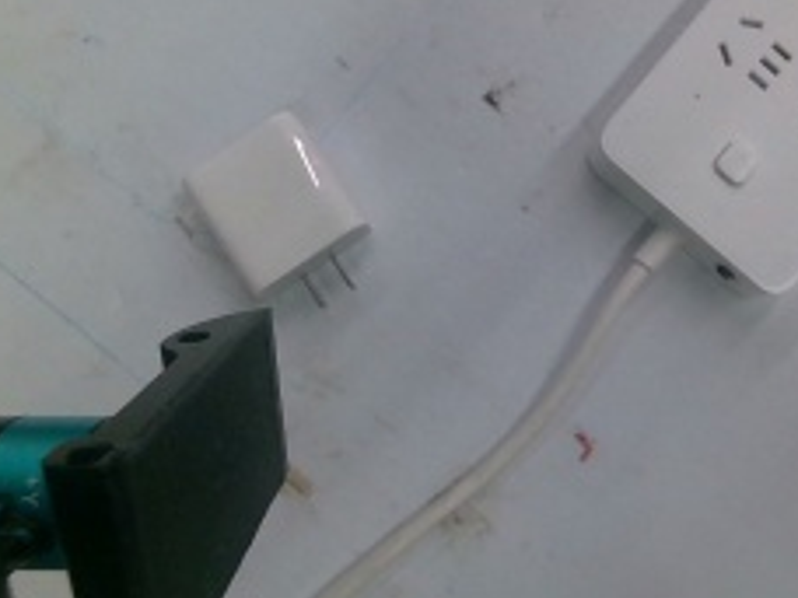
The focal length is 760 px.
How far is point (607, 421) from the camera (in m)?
0.290
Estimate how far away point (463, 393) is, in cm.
28.9
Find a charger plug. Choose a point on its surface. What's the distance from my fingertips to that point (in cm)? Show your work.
Where the fingertips would meet: at (565, 396), depth ≈ 11.4 cm
Charger plug: at (278, 201), depth ≈ 27.2 cm
Forward = object depth - fingertip depth = 27.2 - 11.4 = 15.8 cm
Right of the fingertips ≈ -8.9 cm
Down from the fingertips ≈ -6.0 cm
Straight-line distance = √(forward² + right² + down²) = √(15.8² + (-8.9)² + (-6.0)²) = 19.1 cm
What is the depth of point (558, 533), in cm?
29.1
